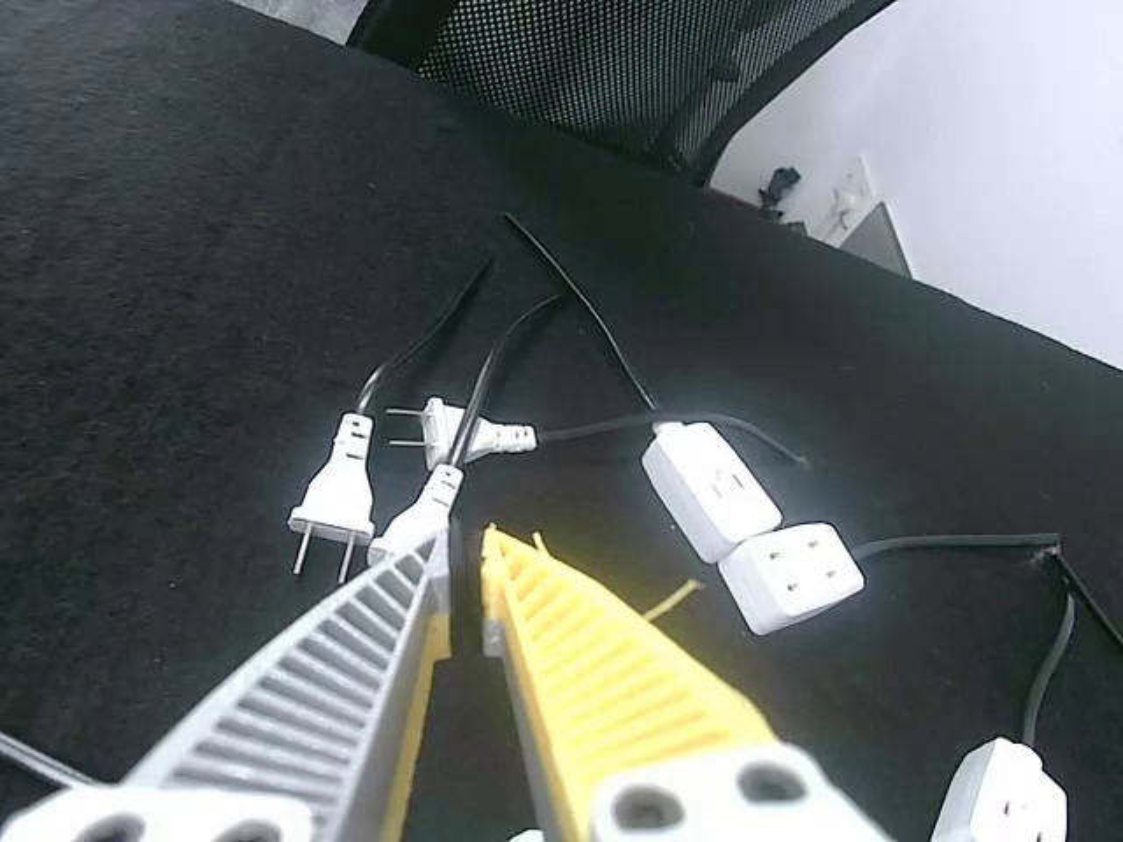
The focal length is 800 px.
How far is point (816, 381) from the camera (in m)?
0.378
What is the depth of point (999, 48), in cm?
84.6
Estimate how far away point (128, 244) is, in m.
0.275
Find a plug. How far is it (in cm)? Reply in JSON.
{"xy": [797, 570], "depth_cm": 27.3}
